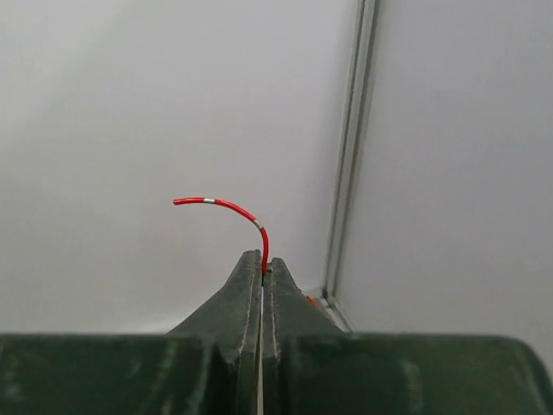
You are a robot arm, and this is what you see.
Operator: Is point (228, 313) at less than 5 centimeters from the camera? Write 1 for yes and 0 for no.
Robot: 0
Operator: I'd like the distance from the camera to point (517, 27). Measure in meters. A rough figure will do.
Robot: That's 0.43 meters.
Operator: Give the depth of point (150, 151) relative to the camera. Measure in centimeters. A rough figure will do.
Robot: Roughly 64 centimeters from the viewpoint.
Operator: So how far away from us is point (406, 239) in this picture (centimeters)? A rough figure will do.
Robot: I'd say 66 centimeters.
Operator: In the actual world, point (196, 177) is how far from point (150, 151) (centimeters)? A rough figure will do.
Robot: They're about 9 centimeters apart.
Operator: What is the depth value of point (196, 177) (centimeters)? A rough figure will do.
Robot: I'd say 69 centimeters.
